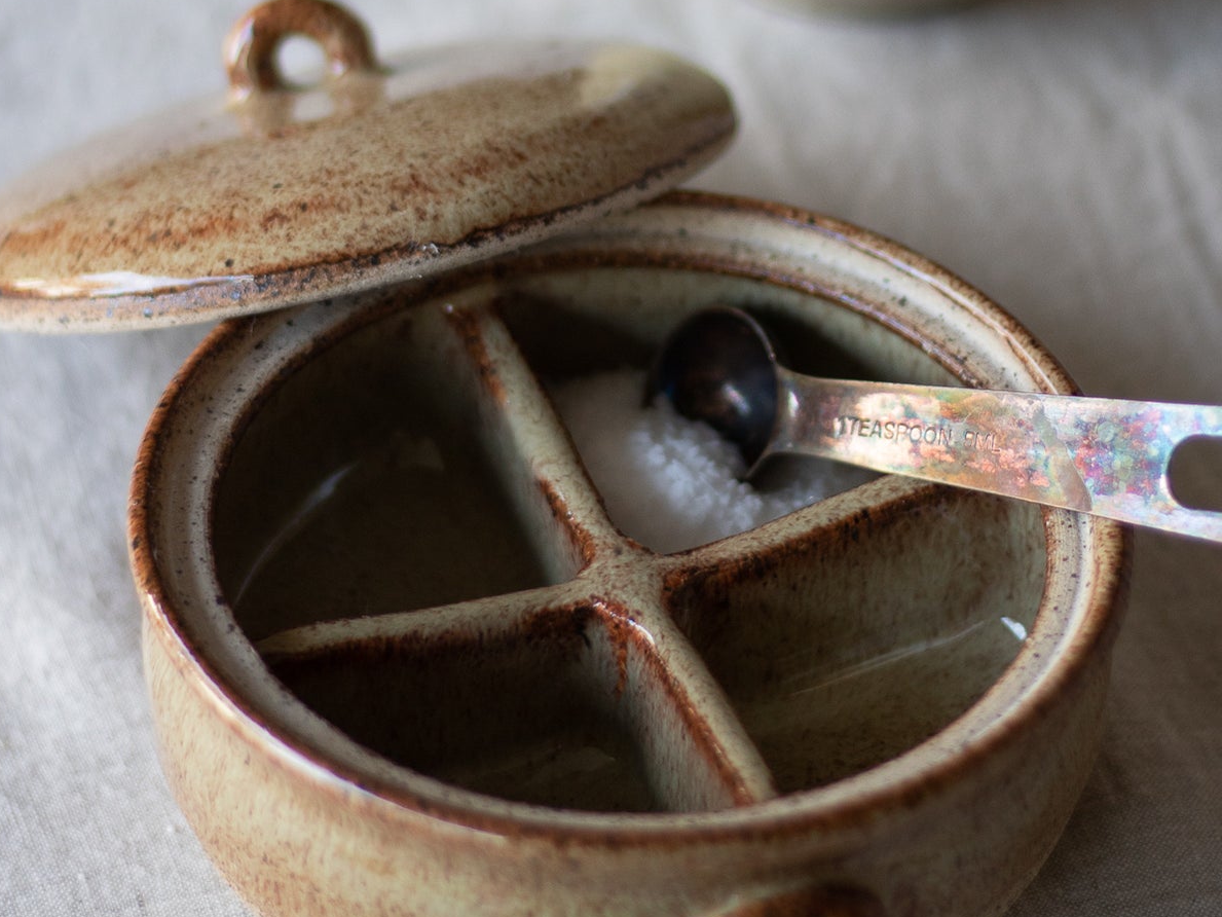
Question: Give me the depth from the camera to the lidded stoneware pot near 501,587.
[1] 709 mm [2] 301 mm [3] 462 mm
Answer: [3] 462 mm

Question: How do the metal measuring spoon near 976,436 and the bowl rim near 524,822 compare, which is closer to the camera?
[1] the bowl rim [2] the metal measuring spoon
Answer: [1] the bowl rim

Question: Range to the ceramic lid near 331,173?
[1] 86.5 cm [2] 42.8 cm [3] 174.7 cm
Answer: [2] 42.8 cm

